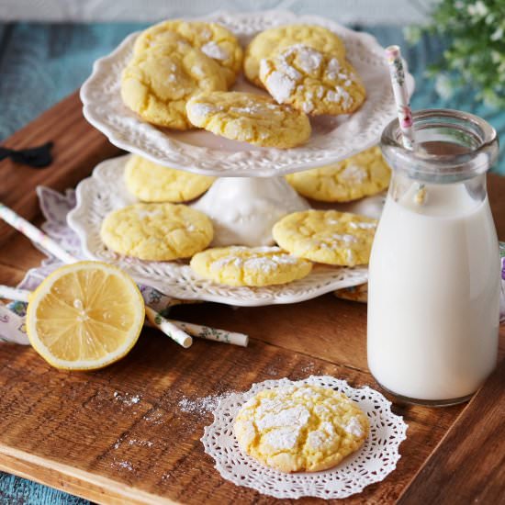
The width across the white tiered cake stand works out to 22.8 cm.
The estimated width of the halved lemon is 6.1 cm.
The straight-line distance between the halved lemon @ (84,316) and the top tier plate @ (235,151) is 13.6 cm.
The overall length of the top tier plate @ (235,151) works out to 19.8 cm.
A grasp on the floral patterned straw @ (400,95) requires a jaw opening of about 0.6 cm.
